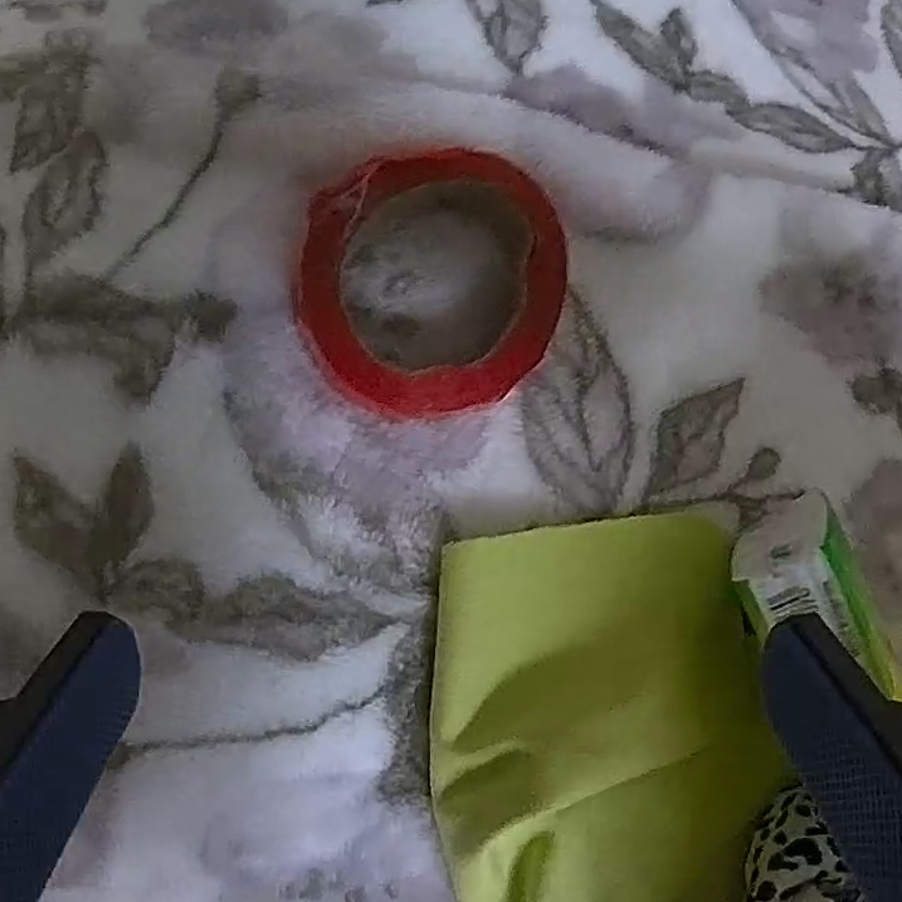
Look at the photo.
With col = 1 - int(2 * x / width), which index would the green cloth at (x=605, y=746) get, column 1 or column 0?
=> column 0
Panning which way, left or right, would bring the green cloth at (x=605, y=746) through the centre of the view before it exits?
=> right
